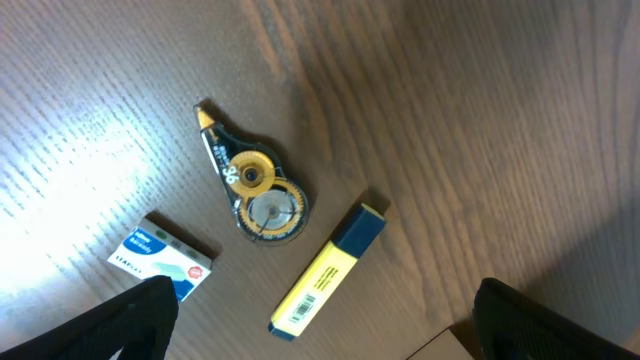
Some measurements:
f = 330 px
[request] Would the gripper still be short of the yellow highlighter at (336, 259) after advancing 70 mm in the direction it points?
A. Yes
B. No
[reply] A
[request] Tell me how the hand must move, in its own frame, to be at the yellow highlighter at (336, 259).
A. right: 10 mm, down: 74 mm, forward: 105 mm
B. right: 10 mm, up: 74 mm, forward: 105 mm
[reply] A
